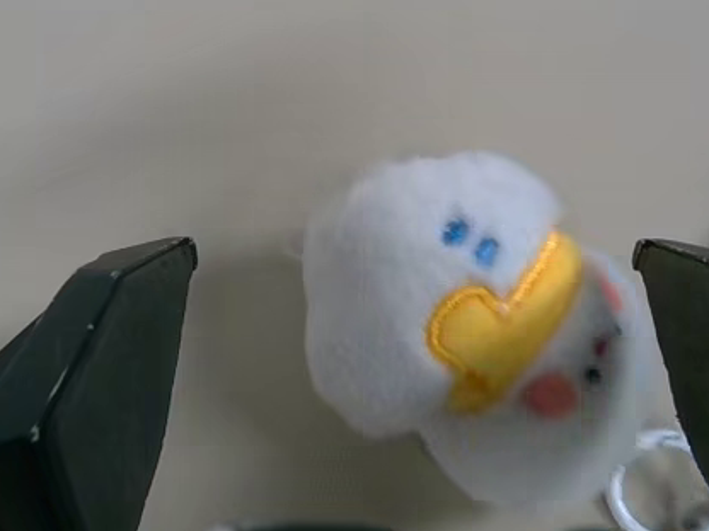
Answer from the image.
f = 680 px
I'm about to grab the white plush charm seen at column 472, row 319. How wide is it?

6 centimetres.

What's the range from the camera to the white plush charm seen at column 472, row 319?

11 centimetres.

